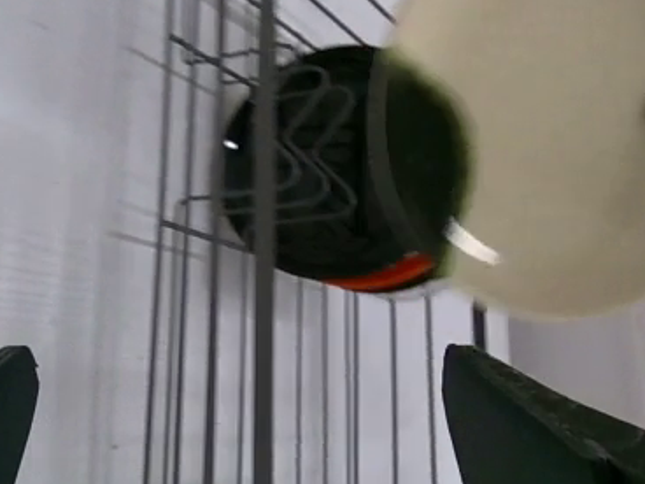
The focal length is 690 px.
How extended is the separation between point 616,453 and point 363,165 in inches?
12.29

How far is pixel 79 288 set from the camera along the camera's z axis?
1.093 ft

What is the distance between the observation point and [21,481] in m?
0.289

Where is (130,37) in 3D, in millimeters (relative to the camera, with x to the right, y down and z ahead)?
(-109, -116, 389)

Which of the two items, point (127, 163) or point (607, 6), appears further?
point (127, 163)

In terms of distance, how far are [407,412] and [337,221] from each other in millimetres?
281

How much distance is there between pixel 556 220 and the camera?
0.262 meters

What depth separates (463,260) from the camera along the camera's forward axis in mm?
248

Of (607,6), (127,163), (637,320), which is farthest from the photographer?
(637,320)

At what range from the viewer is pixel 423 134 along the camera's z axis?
24.0 centimetres

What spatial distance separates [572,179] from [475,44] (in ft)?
0.205

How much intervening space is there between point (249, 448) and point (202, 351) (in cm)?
7.3

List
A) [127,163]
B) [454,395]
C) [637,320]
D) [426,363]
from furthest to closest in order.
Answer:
[637,320] > [426,363] > [127,163] > [454,395]

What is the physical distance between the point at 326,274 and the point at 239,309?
0.215 ft

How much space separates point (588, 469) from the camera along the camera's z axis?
83mm

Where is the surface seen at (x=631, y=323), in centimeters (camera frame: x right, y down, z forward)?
(37.6, 10.1, 86.4)

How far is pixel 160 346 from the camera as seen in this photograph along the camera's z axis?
1.221ft

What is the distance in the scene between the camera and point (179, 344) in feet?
1.261

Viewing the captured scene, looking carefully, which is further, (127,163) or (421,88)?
(127,163)

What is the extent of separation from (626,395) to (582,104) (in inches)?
27.07

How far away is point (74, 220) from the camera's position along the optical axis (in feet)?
1.103

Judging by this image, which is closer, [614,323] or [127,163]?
[127,163]

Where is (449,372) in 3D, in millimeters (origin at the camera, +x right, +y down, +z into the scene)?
(26, 27, 143)
